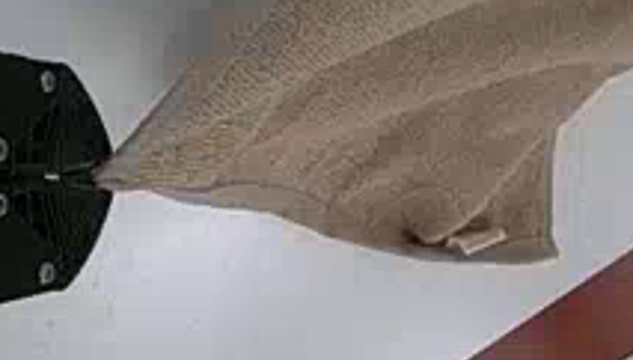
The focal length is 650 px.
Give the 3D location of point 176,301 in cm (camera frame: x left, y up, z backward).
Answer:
(7.9, -6.9, -36.8)

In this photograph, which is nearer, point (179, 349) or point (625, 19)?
point (625, 19)

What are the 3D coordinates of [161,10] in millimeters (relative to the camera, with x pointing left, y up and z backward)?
(72, 79, -299)

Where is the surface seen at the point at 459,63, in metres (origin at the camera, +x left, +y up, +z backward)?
(-0.066, 0.054, -0.299)

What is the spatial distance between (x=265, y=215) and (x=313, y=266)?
0.184 feet

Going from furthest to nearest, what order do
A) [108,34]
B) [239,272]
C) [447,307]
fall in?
[447,307] > [239,272] > [108,34]

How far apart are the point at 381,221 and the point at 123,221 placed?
0.451ft

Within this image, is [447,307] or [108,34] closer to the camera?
[108,34]

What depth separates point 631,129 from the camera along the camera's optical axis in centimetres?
39.8

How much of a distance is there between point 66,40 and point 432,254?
22.0cm

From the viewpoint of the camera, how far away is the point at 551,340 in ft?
7.760

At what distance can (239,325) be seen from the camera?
1.302 feet

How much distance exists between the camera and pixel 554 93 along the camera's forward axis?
327mm

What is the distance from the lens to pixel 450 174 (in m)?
0.338

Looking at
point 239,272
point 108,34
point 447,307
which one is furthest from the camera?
point 447,307

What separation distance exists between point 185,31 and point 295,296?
174 mm

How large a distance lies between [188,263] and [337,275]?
0.094 m

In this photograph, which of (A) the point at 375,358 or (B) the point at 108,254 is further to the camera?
(A) the point at 375,358

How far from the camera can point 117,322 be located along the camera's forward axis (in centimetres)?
36.3

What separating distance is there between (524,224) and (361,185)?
0.357 ft

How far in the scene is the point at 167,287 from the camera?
0.358 meters

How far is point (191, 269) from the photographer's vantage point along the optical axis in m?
0.355

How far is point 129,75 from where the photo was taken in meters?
0.313
